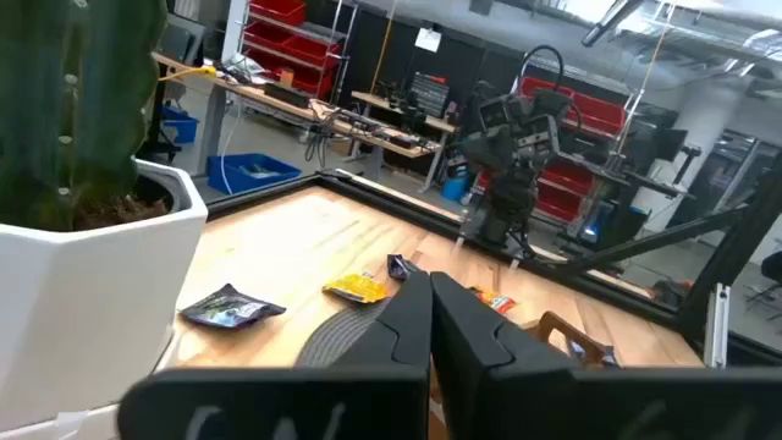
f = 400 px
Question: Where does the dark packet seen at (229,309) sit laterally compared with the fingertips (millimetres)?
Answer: Should be 159 millimetres left.

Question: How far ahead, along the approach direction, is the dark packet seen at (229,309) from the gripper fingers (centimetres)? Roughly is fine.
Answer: Roughly 21 centimetres.

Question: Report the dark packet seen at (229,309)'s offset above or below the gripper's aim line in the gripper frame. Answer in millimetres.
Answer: Move the gripper 138 millimetres down.

